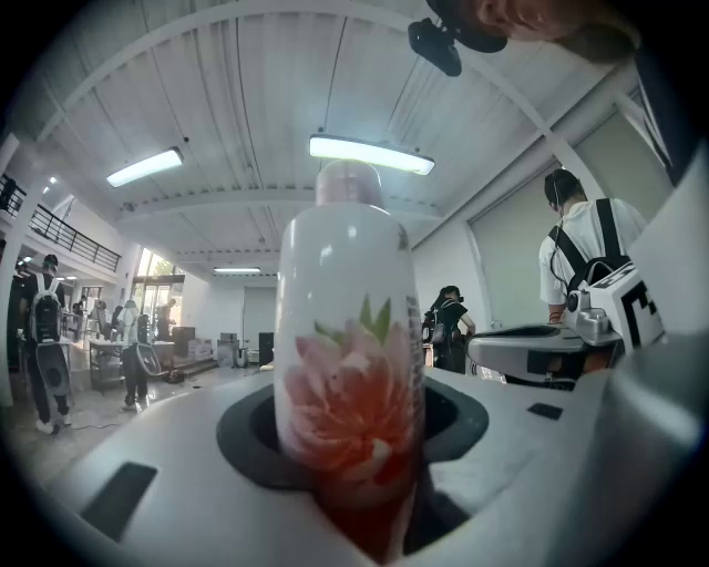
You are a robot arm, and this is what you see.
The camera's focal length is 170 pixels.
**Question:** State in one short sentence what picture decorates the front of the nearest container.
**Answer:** It is decorated with a pinkish-red flower with green leaf tips.

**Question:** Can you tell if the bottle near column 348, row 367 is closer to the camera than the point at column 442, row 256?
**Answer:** yes

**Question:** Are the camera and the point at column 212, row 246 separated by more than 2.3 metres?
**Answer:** yes

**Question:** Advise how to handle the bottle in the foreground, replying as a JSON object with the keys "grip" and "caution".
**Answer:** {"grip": "hold it around the middle of the body with gentle, even pressure", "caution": "keep it upright and avoid squeezing hard, in case it leaks or deforms"}

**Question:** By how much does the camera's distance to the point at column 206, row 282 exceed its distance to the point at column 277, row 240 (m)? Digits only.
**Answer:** 1.02

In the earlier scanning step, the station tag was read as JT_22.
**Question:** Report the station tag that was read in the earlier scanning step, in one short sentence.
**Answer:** The station tag was read as JT_22.

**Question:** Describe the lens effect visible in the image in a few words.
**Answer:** Wide fisheye distortion with dark corners.

